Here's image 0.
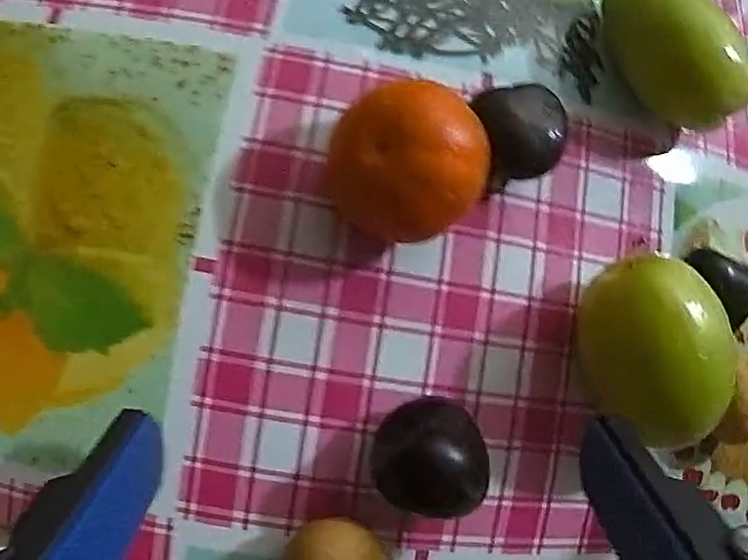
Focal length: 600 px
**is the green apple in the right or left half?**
right

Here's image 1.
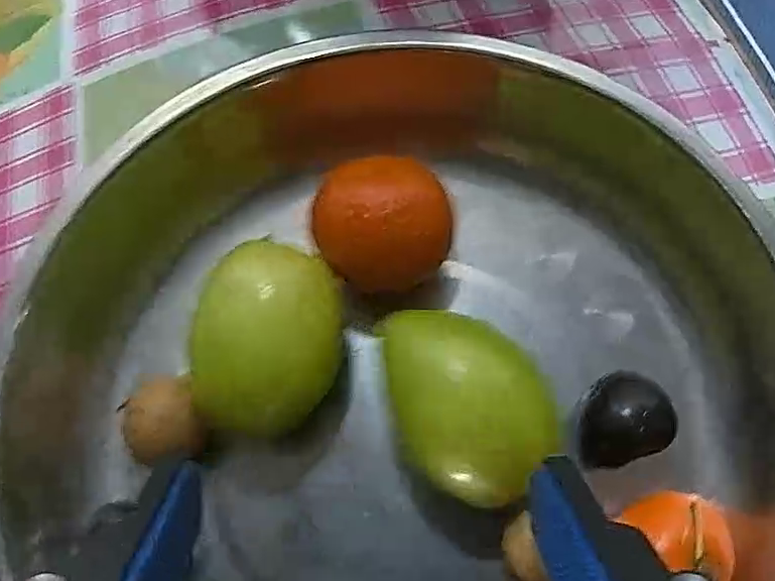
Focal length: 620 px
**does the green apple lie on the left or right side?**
left

